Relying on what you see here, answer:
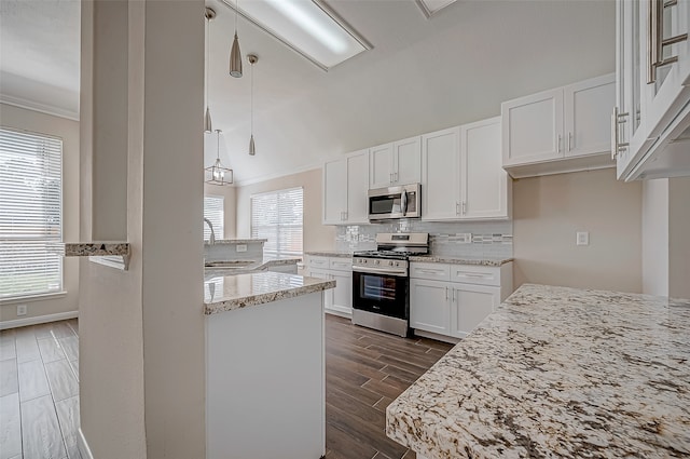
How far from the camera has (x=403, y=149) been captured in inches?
151

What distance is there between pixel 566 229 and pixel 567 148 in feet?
2.90

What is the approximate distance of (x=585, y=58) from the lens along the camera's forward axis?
2566 mm

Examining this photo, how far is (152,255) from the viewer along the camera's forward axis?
3.22 feet

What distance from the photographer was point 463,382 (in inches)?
21.8

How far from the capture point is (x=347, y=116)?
4.16 m

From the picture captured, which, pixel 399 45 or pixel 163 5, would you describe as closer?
pixel 163 5

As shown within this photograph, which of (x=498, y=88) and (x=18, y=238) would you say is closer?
(x=498, y=88)

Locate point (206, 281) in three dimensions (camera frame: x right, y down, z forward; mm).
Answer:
(-749, 280, 1576)

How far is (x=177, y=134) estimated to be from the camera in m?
1.04

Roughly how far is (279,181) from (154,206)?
17.2ft

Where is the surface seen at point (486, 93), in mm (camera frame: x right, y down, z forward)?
(1535, -1471, 3156)

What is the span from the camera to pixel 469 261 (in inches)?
121

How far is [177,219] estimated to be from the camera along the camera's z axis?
1042 mm

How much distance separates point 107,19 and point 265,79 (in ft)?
8.33

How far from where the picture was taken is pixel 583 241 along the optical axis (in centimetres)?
290

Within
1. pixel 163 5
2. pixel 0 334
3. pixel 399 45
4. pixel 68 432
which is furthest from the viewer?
pixel 0 334

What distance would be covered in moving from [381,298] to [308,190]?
270cm

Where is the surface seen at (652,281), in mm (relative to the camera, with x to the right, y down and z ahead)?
(2306, 388, 2184)

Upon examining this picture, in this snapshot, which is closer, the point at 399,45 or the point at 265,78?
the point at 399,45

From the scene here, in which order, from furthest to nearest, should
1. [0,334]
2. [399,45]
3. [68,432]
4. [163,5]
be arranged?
1. [0,334]
2. [399,45]
3. [68,432]
4. [163,5]

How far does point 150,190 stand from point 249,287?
61cm

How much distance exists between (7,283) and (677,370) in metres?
6.07
